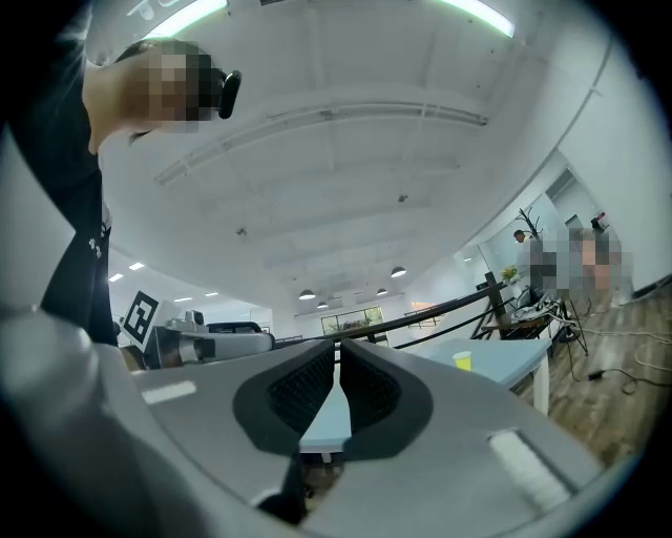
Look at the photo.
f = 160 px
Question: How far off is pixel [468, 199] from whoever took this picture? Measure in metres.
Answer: Maybe 2.79 m.

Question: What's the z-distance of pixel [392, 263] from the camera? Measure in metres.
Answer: 6.72 m from the camera.

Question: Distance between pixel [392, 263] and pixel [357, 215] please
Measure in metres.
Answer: The distance is about 3.44 m.

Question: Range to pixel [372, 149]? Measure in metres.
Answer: About 2.44 m from the camera.

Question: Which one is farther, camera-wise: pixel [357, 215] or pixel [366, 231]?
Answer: Looks like pixel [366, 231].

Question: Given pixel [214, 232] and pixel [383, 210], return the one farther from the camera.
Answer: My answer is pixel [383, 210].

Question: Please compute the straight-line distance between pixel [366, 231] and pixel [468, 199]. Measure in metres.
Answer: I get 2.89 m.

